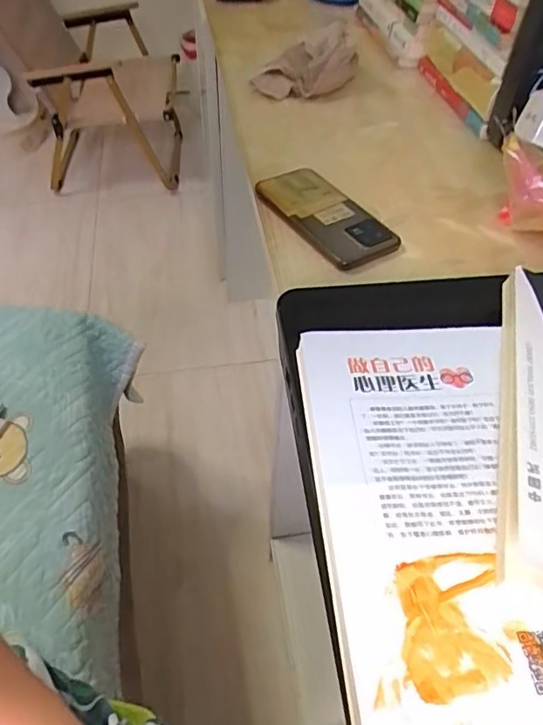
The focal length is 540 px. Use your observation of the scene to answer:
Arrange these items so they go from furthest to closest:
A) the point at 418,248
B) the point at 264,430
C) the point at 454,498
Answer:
1. the point at 264,430
2. the point at 418,248
3. the point at 454,498

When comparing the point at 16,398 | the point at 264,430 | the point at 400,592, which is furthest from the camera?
the point at 264,430

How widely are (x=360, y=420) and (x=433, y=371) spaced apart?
67mm

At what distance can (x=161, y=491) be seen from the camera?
4.226ft

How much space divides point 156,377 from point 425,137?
2.905ft

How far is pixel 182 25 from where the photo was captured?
7.961 feet

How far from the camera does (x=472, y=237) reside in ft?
1.793

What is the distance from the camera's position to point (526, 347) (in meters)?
0.345

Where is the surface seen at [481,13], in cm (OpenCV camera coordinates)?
(25.2, -41.8, 65.1)

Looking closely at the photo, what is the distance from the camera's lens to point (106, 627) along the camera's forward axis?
57.7 centimetres

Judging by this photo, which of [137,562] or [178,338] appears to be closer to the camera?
[137,562]

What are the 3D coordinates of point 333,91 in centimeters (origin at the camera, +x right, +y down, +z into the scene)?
(8.7, -38.4, 76.9)

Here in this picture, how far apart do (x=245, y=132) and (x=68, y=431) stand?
0.453m

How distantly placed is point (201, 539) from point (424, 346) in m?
1.045

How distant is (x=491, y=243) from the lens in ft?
1.761

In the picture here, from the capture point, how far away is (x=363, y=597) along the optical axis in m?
0.254

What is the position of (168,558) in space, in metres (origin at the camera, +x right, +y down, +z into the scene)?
(-0.245, 0.468, 1.297)

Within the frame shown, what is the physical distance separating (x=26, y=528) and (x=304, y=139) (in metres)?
0.624

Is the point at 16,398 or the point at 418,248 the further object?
the point at 16,398

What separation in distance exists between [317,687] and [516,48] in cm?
92.2

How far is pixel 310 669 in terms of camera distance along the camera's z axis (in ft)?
2.922

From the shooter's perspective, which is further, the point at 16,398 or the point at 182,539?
the point at 182,539

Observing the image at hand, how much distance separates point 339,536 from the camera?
0.274m
